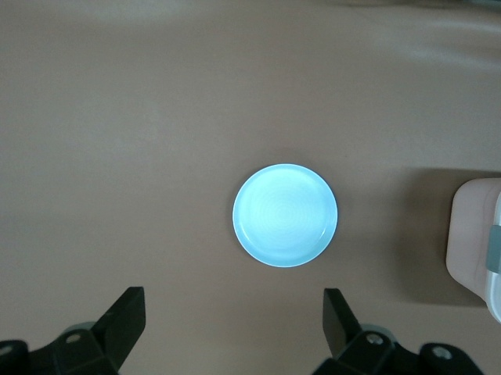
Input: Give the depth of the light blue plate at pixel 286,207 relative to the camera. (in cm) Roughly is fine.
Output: 55
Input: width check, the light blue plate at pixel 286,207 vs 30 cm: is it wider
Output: no
